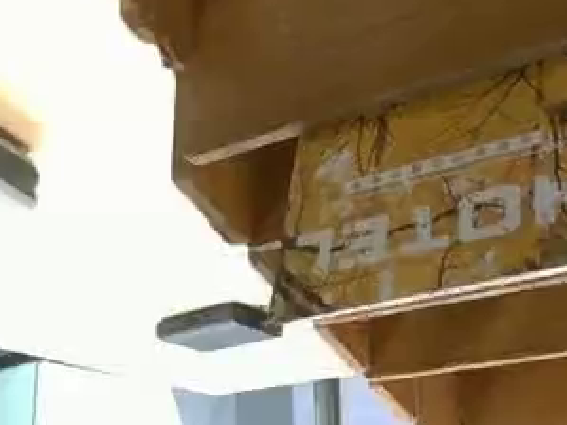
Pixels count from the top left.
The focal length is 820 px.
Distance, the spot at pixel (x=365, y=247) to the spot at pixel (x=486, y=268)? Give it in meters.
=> 0.021m
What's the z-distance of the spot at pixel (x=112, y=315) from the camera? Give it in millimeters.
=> 543mm
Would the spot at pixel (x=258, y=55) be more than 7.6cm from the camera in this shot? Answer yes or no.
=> Yes
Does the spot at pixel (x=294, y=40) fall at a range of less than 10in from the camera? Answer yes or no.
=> Yes
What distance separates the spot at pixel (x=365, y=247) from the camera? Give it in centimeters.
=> 12.3cm
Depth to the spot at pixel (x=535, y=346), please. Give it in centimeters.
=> 18.0cm
